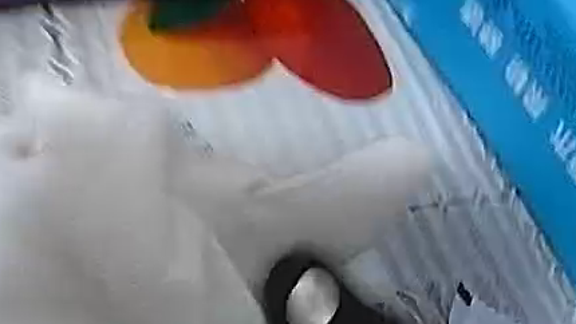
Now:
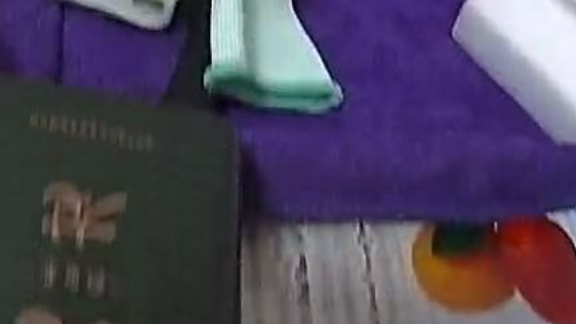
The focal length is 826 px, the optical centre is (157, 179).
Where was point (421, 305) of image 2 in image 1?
[138, 90]
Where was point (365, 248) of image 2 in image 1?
[53, 34]
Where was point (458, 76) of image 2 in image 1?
out of view
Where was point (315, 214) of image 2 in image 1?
out of view
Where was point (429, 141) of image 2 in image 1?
out of view
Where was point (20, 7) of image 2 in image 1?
out of view
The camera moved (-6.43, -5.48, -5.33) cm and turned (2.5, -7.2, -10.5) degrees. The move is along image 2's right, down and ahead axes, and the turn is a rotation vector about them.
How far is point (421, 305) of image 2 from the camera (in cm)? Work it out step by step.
Match in image 1: (138, 90)
Lens distortion: too large to triangulate
Depth ≈ 26.8 cm
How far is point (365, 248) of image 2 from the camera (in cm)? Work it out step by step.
Match in image 1: (53, 34)
Lens distortion: small
With the camera's turn undone = (53, 34) rotated by (-2.5, 7.2, 10.5) degrees = (182, 65)
Shift in x = 182 − 365 = -183 px
Pixels from centre = 182 − 157 = 25 px
Depth = (focal length × move right − pixels from centre × move ahead) / shift = (826 × (-6.43) − 25 × (-5.33)) / (-183) = (-5311.18 − (-133.25)) / (-183) = -5177.93 / (-183) = 28.3 cm
